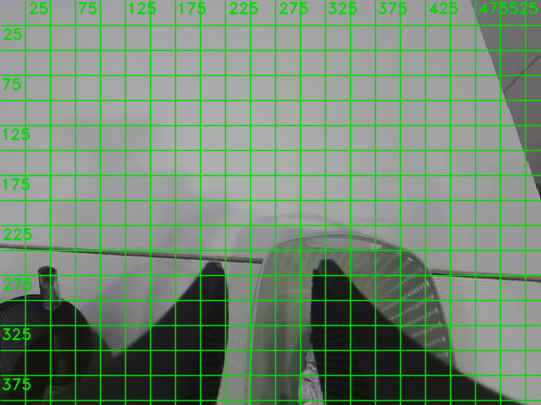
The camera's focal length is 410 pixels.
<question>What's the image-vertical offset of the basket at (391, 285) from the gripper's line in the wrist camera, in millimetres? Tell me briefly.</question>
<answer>Should be 166 millimeters down.</answer>
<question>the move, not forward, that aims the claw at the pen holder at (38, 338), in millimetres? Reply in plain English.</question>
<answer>Needs 188 millimeters left and 185 millimeters down to point at the pen holder at (38, 338).</answer>
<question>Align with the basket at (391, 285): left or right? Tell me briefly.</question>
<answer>From what I can see, right.</answer>
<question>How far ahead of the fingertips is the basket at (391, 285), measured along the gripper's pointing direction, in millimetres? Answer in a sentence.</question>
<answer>That'd be 205 millimeters.</answer>
